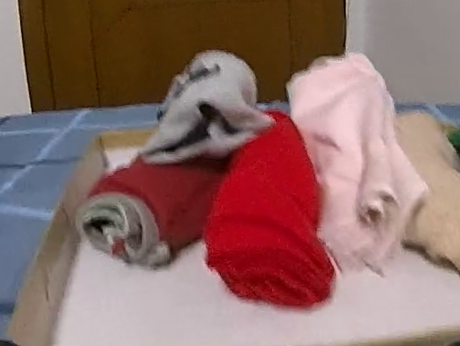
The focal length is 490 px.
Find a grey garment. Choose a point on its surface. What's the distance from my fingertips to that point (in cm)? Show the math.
Where the fingertips would meet: pixel (230, 334), depth ≈ 13.1 cm
Grey garment: pixel (211, 113), depth ≈ 27.6 cm
Forward = object depth - fingertip depth = 27.6 - 13.1 = 14.5 cm
Right of the fingertips ≈ -1.1 cm
Down from the fingertips ≈ -8.7 cm
Straight-line distance = √(forward² + right² + down²) = √(14.5² + (-1.1)² + (-8.7)²) = 16.9 cm
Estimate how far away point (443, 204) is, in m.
0.25
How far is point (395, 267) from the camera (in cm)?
26.0
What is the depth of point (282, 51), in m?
1.36
